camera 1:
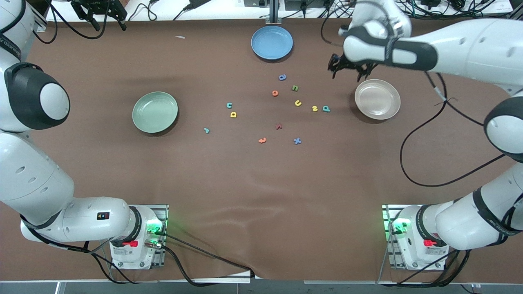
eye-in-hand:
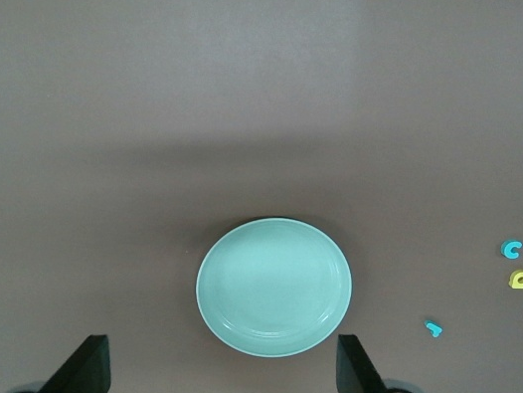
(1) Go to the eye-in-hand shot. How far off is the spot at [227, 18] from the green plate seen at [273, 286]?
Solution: 33.3 cm
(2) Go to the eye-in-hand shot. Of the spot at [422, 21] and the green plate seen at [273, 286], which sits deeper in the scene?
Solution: the green plate seen at [273, 286]
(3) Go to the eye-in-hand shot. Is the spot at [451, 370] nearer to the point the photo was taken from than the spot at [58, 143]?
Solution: no
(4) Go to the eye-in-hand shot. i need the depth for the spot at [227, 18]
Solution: 42.3 cm
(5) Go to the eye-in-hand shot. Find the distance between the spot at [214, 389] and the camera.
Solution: 55.8 cm
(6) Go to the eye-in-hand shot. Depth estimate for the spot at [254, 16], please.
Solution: 42.4 cm
